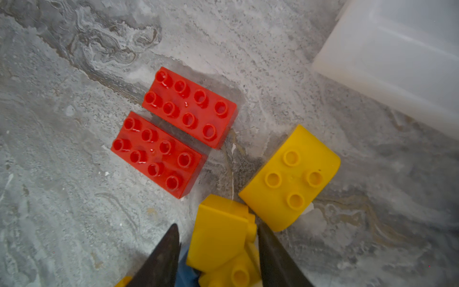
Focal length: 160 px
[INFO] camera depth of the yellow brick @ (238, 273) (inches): 3.3
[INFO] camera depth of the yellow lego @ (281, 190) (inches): 3.7
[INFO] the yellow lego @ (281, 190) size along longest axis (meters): 0.058
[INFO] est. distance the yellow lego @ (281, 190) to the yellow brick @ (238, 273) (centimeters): 4.7
